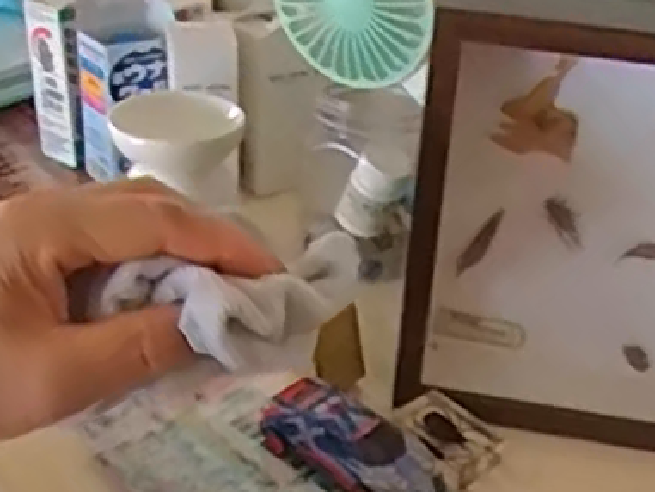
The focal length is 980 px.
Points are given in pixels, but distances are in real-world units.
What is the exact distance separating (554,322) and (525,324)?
14mm

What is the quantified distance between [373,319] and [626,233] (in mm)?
141

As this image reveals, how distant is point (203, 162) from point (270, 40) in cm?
10.9

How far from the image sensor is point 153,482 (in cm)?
41.3

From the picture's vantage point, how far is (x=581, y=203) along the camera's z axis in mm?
422

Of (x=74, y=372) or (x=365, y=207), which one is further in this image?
(x=365, y=207)

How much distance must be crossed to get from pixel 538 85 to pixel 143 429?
0.229 meters

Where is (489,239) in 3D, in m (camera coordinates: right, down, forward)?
(0.073, -0.003, 0.441)

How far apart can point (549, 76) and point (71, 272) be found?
212mm

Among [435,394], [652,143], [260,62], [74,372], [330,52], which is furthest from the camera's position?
[260,62]

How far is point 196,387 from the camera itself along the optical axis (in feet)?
1.500

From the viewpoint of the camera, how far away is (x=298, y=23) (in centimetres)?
50.0

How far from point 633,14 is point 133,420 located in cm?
27.8

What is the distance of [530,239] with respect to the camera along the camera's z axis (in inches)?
17.16

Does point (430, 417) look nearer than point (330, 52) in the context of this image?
Yes

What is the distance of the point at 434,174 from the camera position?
1.312 feet

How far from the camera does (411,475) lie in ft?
1.312

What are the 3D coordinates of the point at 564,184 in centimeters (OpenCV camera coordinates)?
(10.3, -2.7, 42.1)

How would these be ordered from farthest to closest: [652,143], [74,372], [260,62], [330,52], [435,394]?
[260,62] > [330,52] > [435,394] > [652,143] > [74,372]

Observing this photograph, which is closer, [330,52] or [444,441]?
[444,441]

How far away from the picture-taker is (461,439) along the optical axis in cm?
42.0

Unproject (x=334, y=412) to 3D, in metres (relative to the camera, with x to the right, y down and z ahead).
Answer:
(0.003, 0.071, 0.416)

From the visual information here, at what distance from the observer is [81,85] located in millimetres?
616
